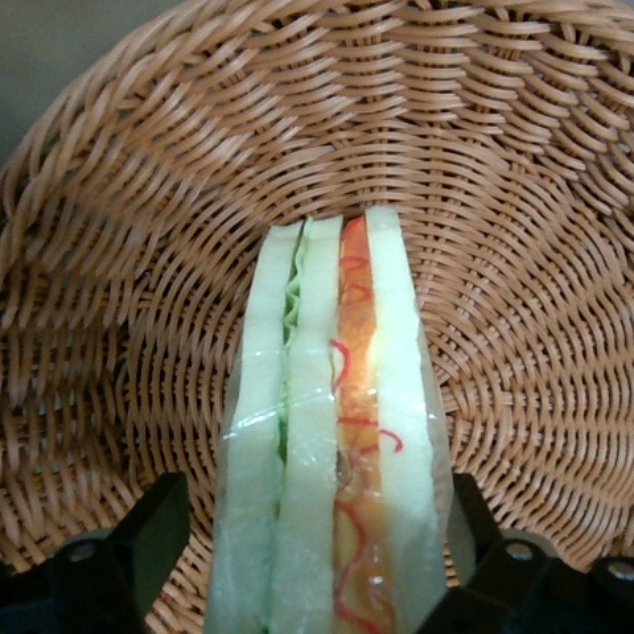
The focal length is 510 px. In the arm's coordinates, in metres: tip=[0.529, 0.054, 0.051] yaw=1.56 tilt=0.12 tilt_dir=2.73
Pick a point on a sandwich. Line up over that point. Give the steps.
Sandwich: at (330, 462)
Spot straight below the gripper: (320, 487)
Error right in the image ≈ 0.004 m
Error up in the image ≈ 0.022 m
Image right, in the arm's axes = (cos(yaw), sin(yaw)) = (cos(1.56), sin(1.56)) = (0.011, 1.000)
Image up, in the arm's axes = (-sin(yaw), cos(yaw)) = (-1.000, 0.011)
Move = error right × image right + error up × image up = 0.004 × (0.011, 1.000) + 0.022 × (-1.000, 0.011) = (-0.022, 0.004) m
Goal = tip + move = (0.529, 0.054) + (-0.022, 0.004) = (0.507, 0.058) m
Distance to move = √((-0.022)² + 0.004²) = 0.022 m
Lined up to begin with (within 0.02 m)? 0.022 ≥ 0.02, so no
